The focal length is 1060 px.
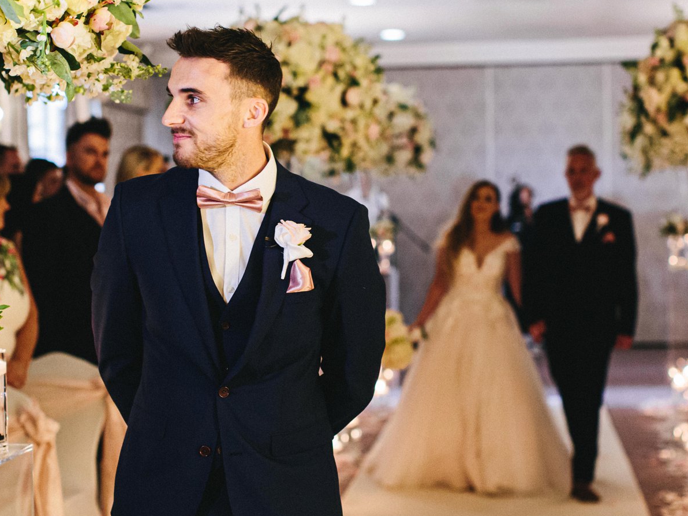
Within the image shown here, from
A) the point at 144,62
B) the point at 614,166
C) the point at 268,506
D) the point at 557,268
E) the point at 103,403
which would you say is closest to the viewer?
the point at 268,506

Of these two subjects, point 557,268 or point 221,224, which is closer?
point 221,224

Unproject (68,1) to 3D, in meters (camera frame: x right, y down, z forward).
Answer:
(-0.56, -0.53, 2.15)

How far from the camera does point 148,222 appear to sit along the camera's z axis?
214cm

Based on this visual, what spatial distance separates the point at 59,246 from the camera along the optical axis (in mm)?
4224

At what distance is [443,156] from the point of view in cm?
1224

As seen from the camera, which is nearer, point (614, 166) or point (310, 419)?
point (310, 419)

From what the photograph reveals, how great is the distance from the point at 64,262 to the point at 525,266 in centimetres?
280

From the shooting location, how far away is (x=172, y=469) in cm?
212

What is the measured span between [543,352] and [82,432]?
826 cm

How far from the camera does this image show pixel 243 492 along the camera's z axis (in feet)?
6.92

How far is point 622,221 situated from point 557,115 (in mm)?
6409

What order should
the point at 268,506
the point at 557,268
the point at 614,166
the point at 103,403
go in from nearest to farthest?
the point at 268,506, the point at 103,403, the point at 557,268, the point at 614,166

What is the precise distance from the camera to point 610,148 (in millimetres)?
11948

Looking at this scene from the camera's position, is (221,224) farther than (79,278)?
No

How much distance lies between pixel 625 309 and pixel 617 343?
19 cm

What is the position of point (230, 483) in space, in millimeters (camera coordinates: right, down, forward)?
(-227, 449, 2109)

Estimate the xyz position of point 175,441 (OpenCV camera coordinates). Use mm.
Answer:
(-339, 369, 2129)

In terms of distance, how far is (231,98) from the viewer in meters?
2.10

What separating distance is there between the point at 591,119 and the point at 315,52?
8.05 m

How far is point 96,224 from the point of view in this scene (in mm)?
4286

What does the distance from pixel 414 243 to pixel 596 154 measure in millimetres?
2303

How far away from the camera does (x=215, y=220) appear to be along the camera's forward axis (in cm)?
219
